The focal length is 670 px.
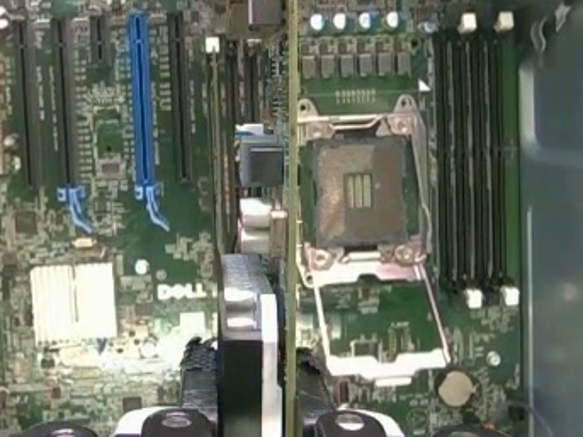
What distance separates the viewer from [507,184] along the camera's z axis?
1.267 ft

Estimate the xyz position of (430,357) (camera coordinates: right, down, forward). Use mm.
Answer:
(68, 68, 345)

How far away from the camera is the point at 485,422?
40.3 cm

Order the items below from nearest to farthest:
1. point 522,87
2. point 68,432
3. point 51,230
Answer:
1. point 68,432
2. point 51,230
3. point 522,87

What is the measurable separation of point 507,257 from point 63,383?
0.256 meters

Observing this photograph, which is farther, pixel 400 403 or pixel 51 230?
pixel 400 403

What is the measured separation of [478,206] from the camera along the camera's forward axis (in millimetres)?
384

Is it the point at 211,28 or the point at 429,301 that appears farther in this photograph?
the point at 429,301

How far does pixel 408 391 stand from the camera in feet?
1.297

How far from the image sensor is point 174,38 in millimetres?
346

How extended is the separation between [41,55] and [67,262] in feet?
0.370

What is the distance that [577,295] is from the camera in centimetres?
34.5

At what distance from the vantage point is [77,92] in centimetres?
34.6

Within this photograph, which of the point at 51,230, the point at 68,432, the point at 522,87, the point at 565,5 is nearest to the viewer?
the point at 68,432

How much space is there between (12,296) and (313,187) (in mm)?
175

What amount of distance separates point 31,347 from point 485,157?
27.2 centimetres

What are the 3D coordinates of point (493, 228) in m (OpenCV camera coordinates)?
(0.111, 0.005, 0.387)

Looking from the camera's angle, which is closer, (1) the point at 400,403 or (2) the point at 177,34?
(2) the point at 177,34

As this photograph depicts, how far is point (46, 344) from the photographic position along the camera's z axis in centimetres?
36.0

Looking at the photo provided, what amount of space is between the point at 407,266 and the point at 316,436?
276 mm

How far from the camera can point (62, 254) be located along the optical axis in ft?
1.167

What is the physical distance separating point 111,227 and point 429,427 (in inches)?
8.39

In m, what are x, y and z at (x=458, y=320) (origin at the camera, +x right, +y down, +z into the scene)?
(0.092, 0.057, 0.393)
